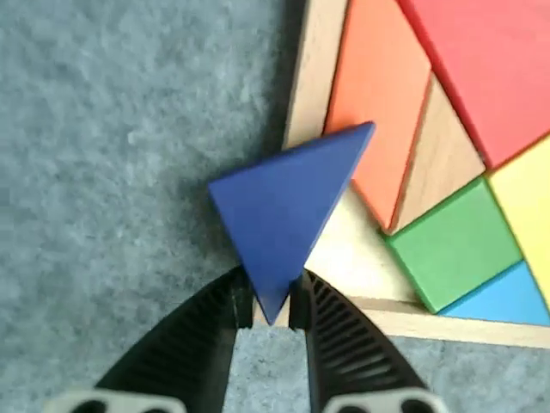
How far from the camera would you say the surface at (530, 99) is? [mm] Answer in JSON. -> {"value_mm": 111}
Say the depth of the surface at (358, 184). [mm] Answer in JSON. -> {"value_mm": 113}
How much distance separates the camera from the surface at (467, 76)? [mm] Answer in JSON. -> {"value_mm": 106}
